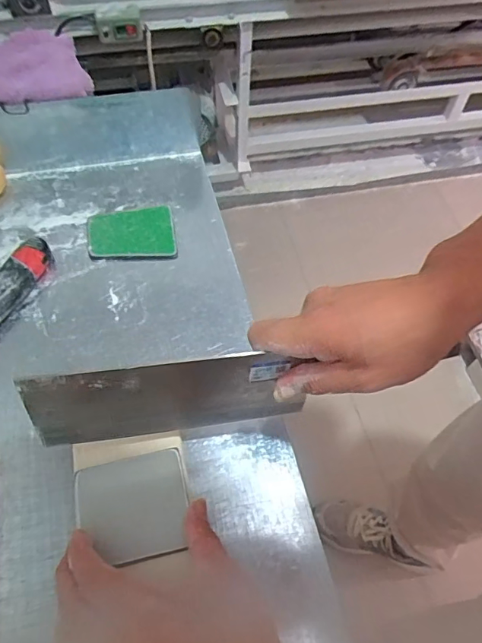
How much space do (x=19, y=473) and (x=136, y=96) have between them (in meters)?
0.42

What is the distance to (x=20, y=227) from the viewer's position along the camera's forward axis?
1.797 ft

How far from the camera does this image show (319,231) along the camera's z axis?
2.05 metres

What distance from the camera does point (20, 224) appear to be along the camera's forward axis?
549mm

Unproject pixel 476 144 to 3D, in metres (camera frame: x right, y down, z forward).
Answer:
(1.040, -0.785, 2.109)

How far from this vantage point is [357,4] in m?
1.31

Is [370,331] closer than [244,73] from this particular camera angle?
Yes

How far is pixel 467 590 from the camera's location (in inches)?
41.19

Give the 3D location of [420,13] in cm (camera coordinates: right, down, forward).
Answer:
(52.5, -90.4, 139.9)

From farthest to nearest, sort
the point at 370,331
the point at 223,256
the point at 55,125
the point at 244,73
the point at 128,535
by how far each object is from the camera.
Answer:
the point at 244,73
the point at 55,125
the point at 223,256
the point at 128,535
the point at 370,331

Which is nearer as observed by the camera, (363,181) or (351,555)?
(351,555)

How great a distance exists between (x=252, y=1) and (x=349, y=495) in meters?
1.27

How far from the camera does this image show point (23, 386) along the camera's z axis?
306mm

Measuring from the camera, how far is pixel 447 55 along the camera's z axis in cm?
190.3

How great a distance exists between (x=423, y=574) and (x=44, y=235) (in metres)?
1.09

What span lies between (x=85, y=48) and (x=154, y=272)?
997mm

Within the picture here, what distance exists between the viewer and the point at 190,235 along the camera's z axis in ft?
1.82

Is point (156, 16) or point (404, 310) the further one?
point (156, 16)

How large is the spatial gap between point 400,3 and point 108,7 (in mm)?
803

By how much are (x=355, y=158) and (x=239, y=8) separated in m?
0.94

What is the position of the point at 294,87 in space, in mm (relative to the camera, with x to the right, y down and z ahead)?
(213, -930, 1898)

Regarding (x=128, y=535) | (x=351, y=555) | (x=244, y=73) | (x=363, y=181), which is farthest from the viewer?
(x=363, y=181)

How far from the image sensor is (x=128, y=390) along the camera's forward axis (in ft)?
1.09
